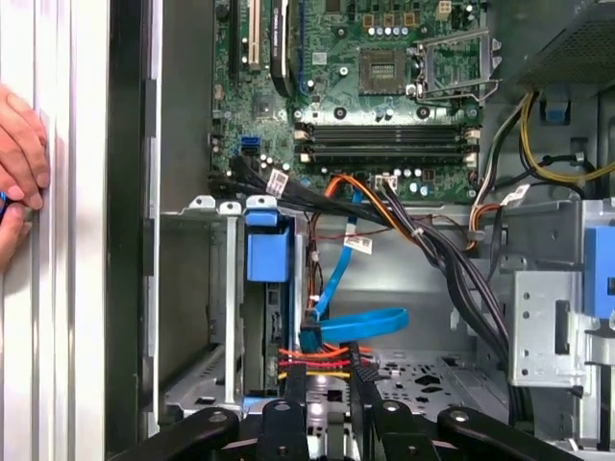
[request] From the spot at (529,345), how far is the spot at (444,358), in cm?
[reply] 16.8 centimetres.
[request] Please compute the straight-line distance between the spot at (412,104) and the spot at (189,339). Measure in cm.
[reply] 28.2 centimetres.
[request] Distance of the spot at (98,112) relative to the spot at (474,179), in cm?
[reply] 37.6 centimetres.
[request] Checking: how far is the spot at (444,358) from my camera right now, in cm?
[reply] 35.5 centimetres.
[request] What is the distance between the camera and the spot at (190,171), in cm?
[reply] 29.6 centimetres.
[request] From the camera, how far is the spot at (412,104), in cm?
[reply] 34.7 centimetres.
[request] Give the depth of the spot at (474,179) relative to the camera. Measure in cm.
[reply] 33.3 centimetres.
